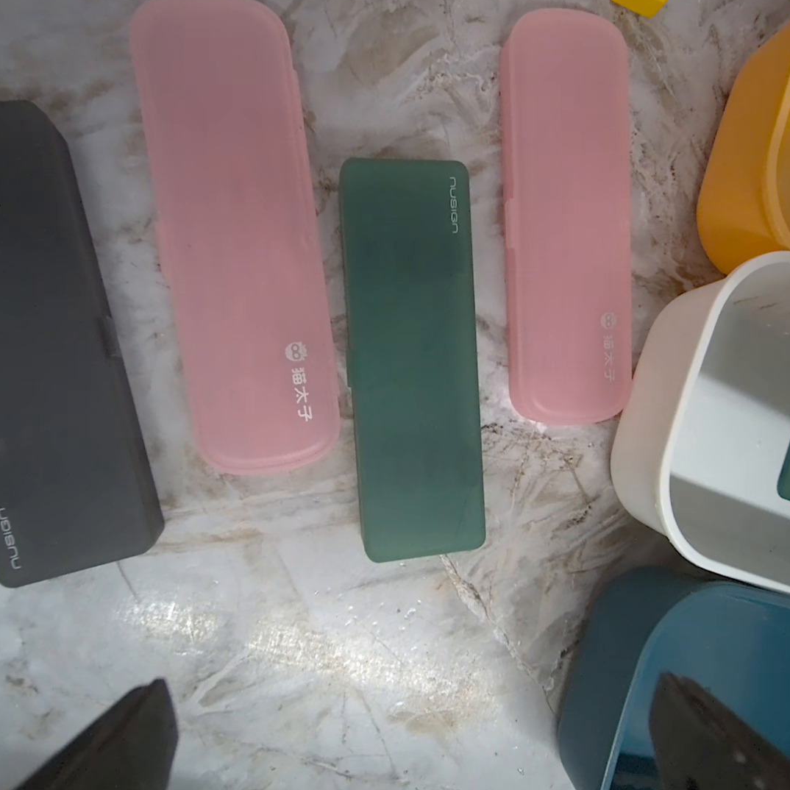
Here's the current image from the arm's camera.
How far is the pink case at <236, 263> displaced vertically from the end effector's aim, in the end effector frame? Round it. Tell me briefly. 4 centimetres up.
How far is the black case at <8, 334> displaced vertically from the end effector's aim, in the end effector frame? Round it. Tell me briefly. 2 centimetres up.
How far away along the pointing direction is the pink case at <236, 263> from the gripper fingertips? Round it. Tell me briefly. Approx. 19 centimetres.
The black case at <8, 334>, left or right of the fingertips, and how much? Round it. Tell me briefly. Roughly 18 centimetres to the left.
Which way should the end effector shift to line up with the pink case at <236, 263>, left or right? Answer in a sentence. It's left for the pink case at <236, 263>.
